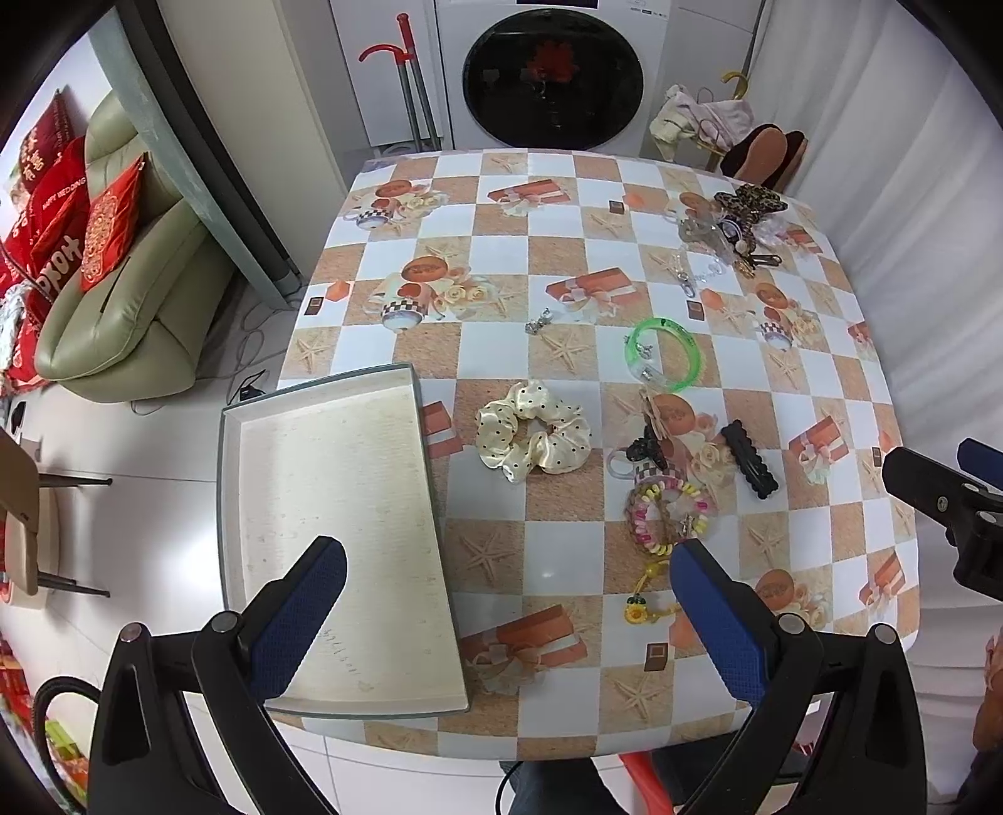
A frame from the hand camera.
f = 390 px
Does the cream polka-dot scrunchie stretch wider than 7 inches? -> no
What depth does the camera see the cream polka-dot scrunchie at? -> about 12.2 inches
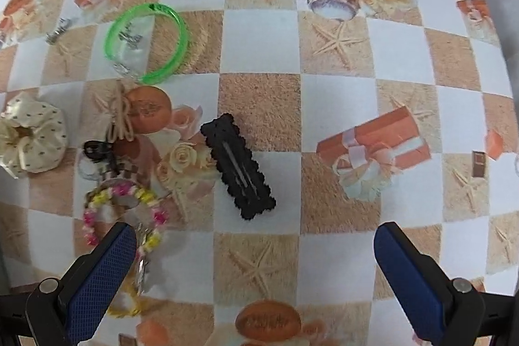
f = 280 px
Does the black scalloped hair clip near (242, 176) stretch wider than 2 inches? -> no
What depth does the camera see the black scalloped hair clip near (242, 176) at? -> about 8.1 inches
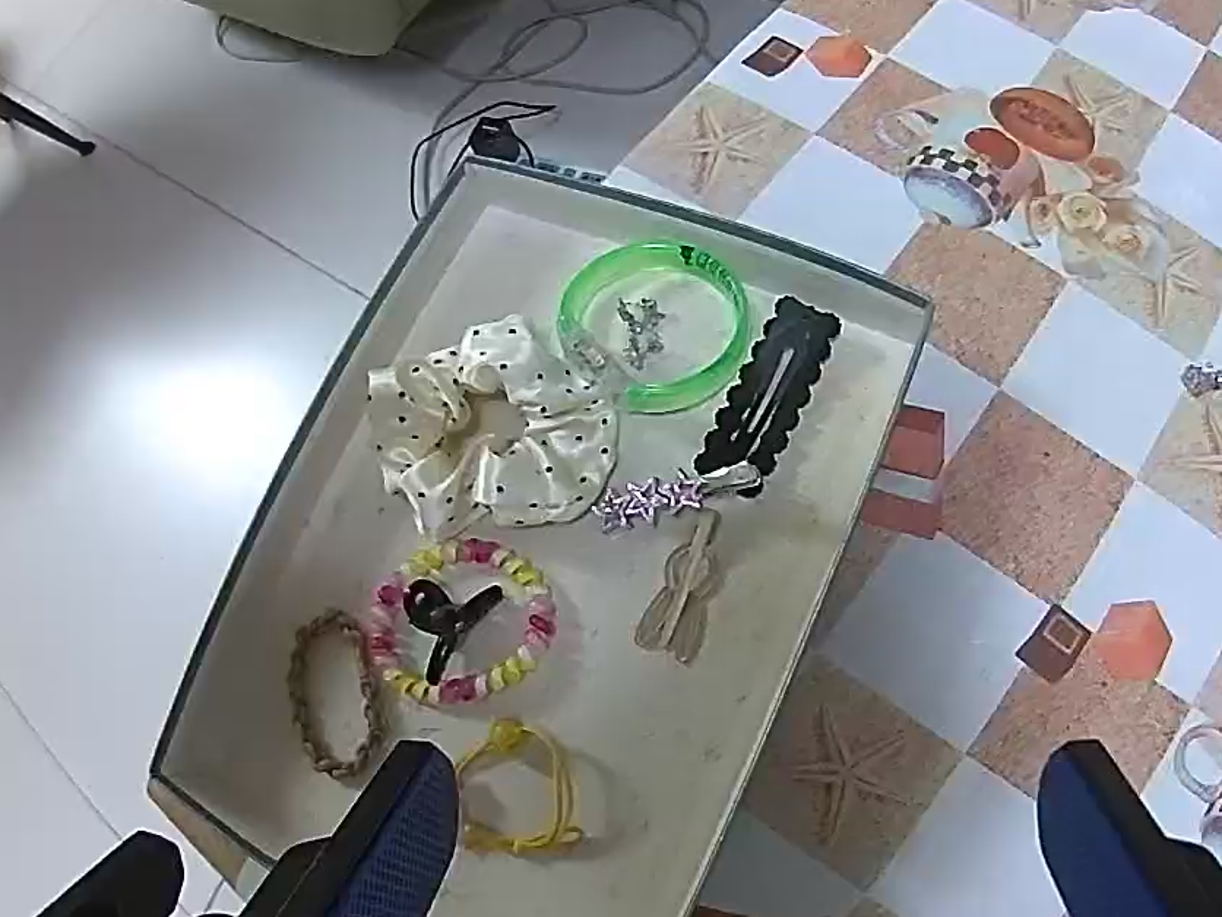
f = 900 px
Does the dotted cream scrunchie stretch wider than 2.2 inches? -> yes
What depth does the camera see the dotted cream scrunchie at? -> about 12.6 inches
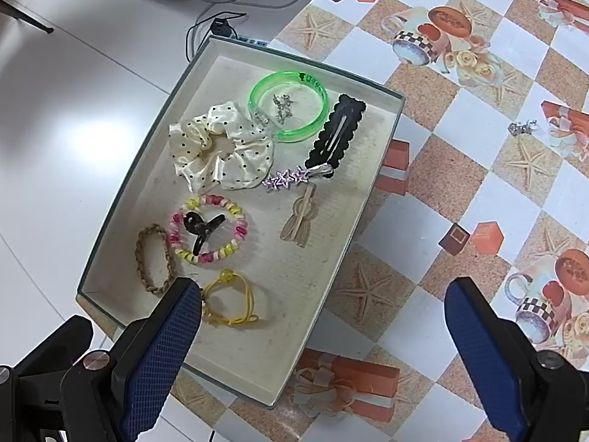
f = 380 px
What depth does the camera see the tray at? -> about 11.8 inches
